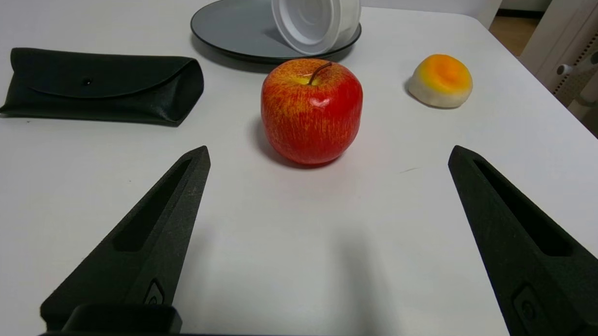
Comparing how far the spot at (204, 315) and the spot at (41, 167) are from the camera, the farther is the spot at (41, 167).
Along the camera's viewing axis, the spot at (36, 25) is 44.1 cm out.
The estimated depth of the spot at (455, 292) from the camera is 18.8 cm.
